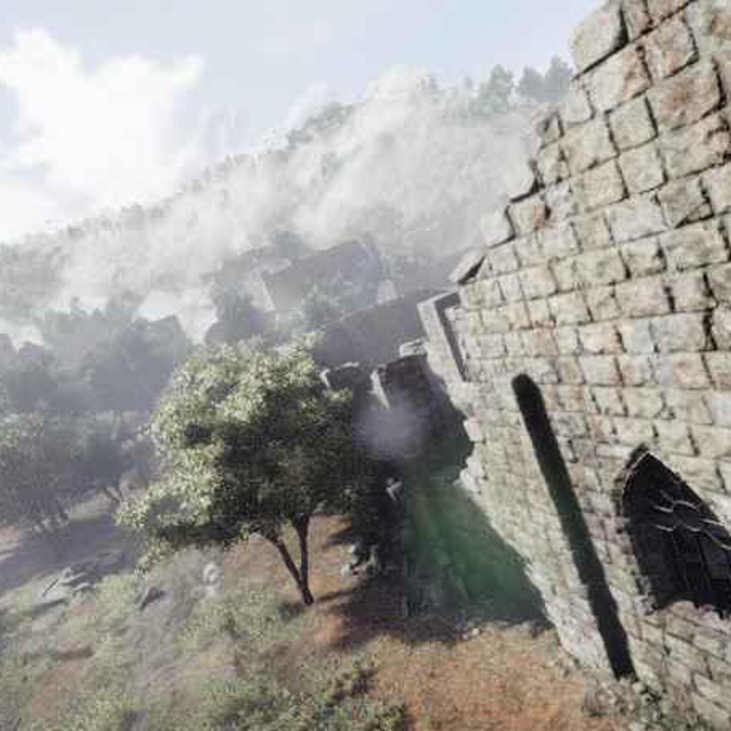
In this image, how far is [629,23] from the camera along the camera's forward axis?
5211mm

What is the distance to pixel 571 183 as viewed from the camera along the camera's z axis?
6547 millimetres

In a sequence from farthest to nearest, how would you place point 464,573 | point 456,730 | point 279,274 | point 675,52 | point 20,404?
point 279,274
point 20,404
point 464,573
point 456,730
point 675,52

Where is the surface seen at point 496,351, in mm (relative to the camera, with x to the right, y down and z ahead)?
(2272, -245, 9308)

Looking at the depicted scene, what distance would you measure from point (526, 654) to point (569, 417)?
19.1 feet

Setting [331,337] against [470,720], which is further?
[331,337]

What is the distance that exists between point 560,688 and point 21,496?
93.2ft

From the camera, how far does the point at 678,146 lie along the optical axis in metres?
5.34

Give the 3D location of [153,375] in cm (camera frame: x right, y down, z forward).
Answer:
(-2350, 114, 5468)

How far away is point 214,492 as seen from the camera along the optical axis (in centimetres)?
1362

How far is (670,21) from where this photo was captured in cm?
492

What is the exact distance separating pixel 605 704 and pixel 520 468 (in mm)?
4281

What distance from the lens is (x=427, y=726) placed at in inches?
399

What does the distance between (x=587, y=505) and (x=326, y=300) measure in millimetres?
27823

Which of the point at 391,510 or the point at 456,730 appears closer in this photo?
the point at 456,730

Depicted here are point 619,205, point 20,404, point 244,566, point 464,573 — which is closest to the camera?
point 619,205

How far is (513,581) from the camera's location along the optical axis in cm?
1239

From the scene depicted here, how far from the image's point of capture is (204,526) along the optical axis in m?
13.9

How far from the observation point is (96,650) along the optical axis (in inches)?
689

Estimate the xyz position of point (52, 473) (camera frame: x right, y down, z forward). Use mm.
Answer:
(-19208, 6605, 29974)

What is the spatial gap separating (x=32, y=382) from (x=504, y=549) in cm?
4913

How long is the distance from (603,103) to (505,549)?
31.1 feet

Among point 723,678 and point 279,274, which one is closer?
point 723,678
